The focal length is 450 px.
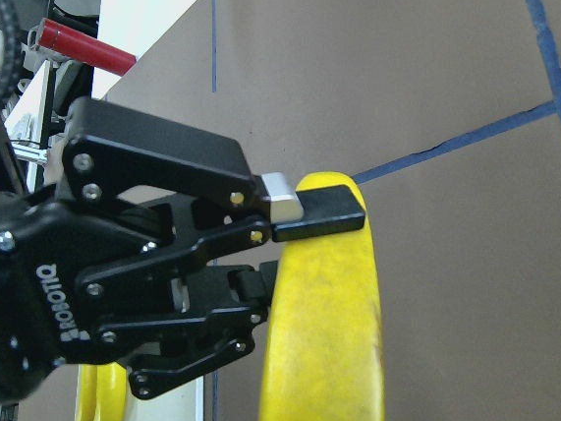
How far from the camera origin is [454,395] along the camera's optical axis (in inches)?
12.70

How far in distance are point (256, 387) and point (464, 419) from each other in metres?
0.22

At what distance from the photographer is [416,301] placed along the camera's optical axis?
357mm

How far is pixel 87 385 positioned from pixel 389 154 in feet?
1.91

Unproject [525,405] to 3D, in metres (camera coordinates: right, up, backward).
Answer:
(0.154, -0.123, -0.290)

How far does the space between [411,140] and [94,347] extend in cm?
29.8

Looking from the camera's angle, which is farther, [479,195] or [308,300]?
[479,195]

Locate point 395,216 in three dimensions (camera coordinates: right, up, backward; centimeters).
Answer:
(9.6, -0.5, -38.4)

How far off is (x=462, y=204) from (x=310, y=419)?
0.848 feet

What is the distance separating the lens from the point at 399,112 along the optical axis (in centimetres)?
39.9

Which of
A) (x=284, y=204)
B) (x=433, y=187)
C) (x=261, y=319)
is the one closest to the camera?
(x=284, y=204)

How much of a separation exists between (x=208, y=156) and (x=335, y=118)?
31.3 centimetres

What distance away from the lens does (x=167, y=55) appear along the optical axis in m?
0.78

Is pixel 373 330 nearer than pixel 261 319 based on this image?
Yes

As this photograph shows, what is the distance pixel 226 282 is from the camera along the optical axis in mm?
203

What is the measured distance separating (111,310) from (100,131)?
70mm

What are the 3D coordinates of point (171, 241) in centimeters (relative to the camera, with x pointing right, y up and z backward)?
(-4.1, -1.2, -17.0)

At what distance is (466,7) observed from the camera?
36.8 centimetres

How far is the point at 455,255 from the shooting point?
340 mm

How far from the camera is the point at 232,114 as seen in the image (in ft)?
1.95

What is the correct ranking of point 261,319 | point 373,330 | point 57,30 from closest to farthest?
point 373,330 → point 261,319 → point 57,30

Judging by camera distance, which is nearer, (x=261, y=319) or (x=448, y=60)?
(x=261, y=319)

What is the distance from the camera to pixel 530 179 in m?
0.31
